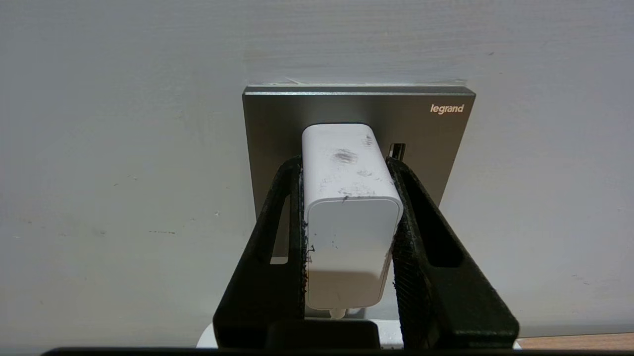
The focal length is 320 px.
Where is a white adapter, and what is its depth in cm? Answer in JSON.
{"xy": [353, 205], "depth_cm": 9.4}
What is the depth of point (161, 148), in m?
0.131
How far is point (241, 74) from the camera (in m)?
0.116
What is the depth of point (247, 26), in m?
0.107
